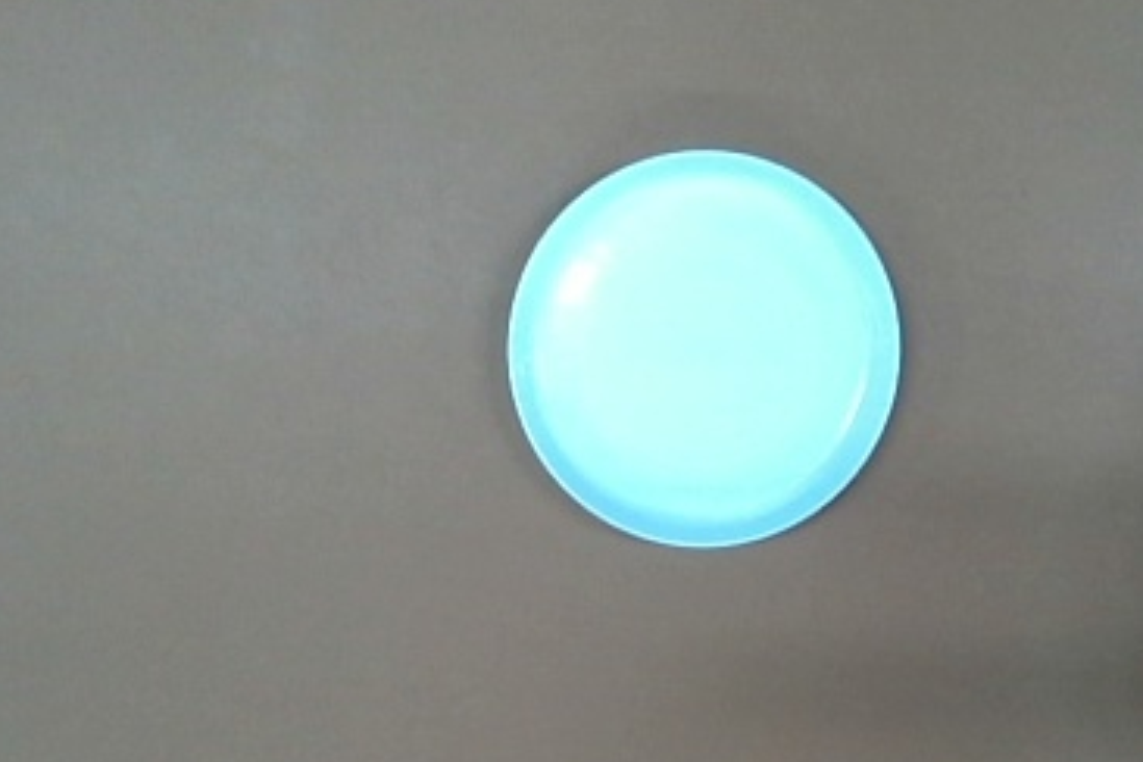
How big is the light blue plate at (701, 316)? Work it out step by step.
True span ≈ 18.5 cm
Opposite edges: (704, 151), (704, 544)
Span in the image = 544 - 151 = 393 px
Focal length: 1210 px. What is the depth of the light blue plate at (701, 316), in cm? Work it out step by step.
Depth = focal length * true span / span in the image = 1210 * 18.5 / 393 = 57.0 cm
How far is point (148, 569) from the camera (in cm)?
60.6
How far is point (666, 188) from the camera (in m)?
0.568
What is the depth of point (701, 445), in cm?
59.5
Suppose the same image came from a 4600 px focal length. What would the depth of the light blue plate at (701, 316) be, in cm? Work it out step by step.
Depth = focal length * true span / span in the image = 4600 * 18.5 / 393 = 216.5 cm
